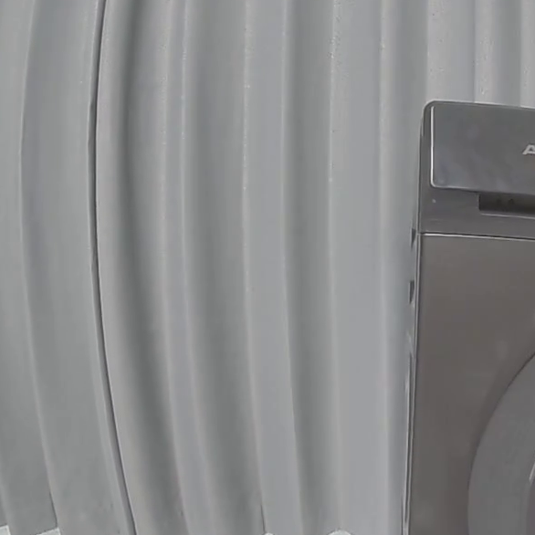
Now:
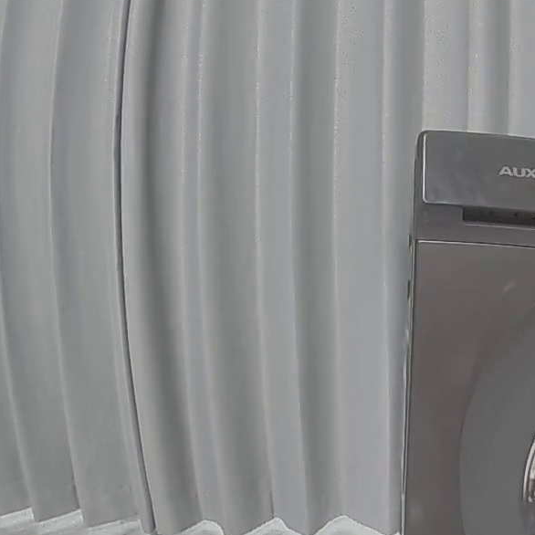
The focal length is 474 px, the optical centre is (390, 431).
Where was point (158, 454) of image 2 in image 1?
[140, 469]
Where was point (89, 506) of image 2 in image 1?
[68, 524]
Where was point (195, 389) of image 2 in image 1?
[179, 399]
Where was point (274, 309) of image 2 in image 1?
[263, 311]
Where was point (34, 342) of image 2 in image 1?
[8, 349]
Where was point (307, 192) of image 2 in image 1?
[298, 183]
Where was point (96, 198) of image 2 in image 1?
[70, 193]
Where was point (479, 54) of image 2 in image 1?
[488, 33]
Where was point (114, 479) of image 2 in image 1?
[93, 496]
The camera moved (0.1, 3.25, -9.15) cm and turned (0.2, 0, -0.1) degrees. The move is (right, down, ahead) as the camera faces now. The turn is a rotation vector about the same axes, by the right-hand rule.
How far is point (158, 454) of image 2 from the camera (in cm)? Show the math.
Same point in image 1: (140, 469)
Lens distortion: too large to triangulate
Depth by eye ≈ 111.0 cm
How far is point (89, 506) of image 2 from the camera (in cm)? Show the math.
Same point in image 1: (68, 524)
Lens distortion: too large to triangulate
Depth by eye ≈ 115.9 cm
